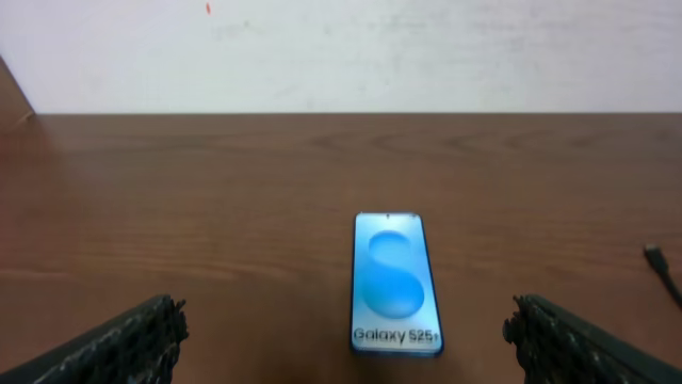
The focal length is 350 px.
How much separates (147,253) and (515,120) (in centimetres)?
56.8

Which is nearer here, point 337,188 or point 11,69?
point 337,188

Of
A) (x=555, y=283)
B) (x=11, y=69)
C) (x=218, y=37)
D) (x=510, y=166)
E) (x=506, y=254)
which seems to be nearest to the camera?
(x=555, y=283)

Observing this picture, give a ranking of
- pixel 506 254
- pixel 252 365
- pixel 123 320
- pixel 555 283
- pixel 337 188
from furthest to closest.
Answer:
pixel 337 188
pixel 506 254
pixel 555 283
pixel 252 365
pixel 123 320

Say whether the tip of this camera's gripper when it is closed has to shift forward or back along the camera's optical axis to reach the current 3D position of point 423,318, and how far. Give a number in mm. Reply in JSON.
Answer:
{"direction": "forward", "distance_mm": 194}

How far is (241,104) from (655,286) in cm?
59.3

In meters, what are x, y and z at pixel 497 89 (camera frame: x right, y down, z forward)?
(0.256, -0.172, 0.574)

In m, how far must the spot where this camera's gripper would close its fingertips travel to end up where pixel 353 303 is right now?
0.217

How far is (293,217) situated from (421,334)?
0.192 m

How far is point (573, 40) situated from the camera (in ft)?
1.732

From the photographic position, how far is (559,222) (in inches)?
15.13

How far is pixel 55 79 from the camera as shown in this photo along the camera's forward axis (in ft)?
1.887

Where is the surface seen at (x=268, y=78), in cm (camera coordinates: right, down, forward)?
(-12.4, -18.8, 56.8)

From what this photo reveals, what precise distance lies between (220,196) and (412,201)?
0.778ft

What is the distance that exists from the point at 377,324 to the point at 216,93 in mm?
475

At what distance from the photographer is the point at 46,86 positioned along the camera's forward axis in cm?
58.3

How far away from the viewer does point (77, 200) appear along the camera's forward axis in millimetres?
429

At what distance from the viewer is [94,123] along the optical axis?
0.585 metres

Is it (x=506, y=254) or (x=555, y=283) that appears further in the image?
(x=506, y=254)

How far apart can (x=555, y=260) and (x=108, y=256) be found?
0.457 metres

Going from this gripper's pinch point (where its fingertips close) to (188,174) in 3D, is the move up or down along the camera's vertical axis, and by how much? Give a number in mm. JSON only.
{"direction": "up", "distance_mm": 58}

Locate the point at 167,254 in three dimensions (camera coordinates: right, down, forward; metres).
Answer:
(-0.183, 0.064, 0.358)

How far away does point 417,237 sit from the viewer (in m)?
0.359

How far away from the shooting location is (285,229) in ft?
1.256

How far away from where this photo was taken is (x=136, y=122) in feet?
1.924

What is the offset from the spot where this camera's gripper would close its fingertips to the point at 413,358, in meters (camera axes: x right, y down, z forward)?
(0.056, 0.097, 0.176)
